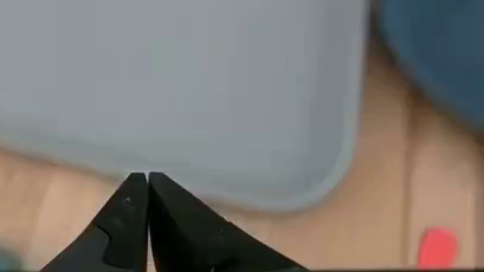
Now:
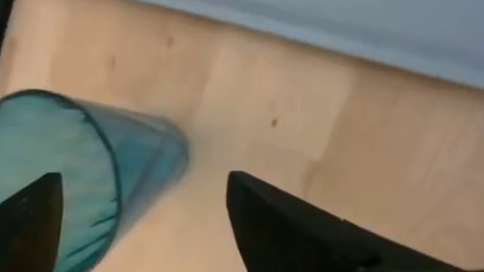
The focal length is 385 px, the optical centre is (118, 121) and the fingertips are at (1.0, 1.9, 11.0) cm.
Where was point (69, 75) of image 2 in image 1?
out of view
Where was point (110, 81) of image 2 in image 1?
out of view
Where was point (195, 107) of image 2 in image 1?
[32, 231]
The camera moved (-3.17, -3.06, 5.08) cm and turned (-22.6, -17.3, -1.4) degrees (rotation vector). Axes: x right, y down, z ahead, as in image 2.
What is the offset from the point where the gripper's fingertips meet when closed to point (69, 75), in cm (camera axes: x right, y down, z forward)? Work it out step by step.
In image 1: out of view, so can't triangulate
Depth by eye: about 36.0 cm
Right of the camera = (x - centre x) * depth / focal length = (69 - 118) * 36.0 / 385 = -4.6 cm
Down from the camera = (y - centre y) * depth / focal length = (75 - 121) * 36.0 / 385 = -4.3 cm
Offset = (right, down, depth) - fingertips = (-4.6, -4.3, 36.0) - (1.0, 1.9, 11.0) = (-5.6, -6.2, 25.0) cm
Between the fingers? no
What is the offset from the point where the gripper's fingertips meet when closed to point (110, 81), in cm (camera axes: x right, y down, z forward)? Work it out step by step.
In image 1: out of view, so can't triangulate
Depth by eye: about 34.0 cm
Right of the camera = (x - centre x) * depth / focal length = (110 - 118) * 34.0 / 385 = -0.7 cm
Down from the camera = (y - centre y) * depth / focal length = (81 - 121) * 34.0 / 385 = -3.5 cm
Offset = (right, down, depth) - fingertips = (-0.7, -3.5, 34.0) - (1.0, 1.9, 11.0) = (-1.7, -5.4, 23.0) cm
Between the fingers? no
